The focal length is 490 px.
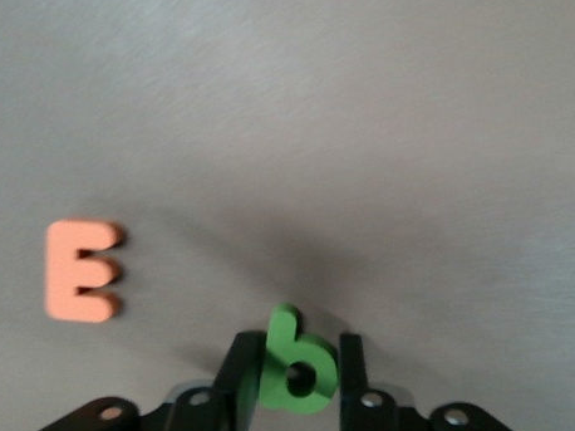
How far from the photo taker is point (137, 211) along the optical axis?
0.517 ft

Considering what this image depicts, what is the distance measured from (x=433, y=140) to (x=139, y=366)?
0.120 m

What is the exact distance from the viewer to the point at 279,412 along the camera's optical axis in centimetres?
16.6

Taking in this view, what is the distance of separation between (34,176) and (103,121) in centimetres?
2.9

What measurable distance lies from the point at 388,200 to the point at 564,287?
0.064m

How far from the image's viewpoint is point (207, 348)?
6.45 inches

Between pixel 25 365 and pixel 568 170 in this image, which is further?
pixel 25 365

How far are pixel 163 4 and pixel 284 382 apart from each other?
0.397 ft

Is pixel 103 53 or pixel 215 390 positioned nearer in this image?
pixel 215 390

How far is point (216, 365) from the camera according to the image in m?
0.165

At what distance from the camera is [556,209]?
0.483 ft

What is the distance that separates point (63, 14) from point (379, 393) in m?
0.141

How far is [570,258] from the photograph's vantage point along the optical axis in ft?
0.491

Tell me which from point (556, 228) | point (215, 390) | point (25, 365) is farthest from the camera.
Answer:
point (25, 365)

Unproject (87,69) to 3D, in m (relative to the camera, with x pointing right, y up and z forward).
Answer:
(-0.061, 0.045, 0.151)

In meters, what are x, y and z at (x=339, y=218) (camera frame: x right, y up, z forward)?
(0.017, -0.001, 0.153)

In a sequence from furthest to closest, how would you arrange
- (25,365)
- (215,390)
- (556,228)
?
(25,365)
(556,228)
(215,390)

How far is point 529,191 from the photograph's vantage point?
0.482ft

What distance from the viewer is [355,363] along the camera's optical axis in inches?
5.56

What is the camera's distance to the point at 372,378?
162 mm

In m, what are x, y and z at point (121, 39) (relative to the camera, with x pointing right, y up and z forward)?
(-0.050, 0.053, 0.149)

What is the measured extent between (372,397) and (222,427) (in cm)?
3.6
